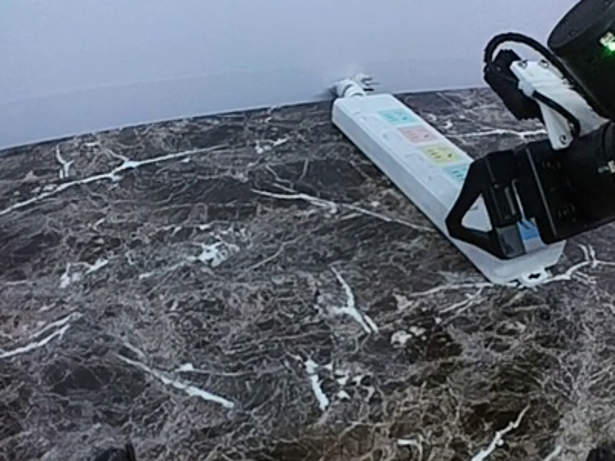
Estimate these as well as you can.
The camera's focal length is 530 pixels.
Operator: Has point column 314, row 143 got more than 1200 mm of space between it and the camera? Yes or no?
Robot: No
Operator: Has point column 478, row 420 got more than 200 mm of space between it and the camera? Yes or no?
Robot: Yes
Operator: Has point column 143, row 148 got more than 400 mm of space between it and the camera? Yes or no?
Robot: Yes
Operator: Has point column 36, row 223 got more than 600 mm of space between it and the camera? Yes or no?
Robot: No
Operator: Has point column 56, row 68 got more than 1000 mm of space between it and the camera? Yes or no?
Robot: No
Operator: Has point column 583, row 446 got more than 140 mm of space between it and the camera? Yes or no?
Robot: Yes
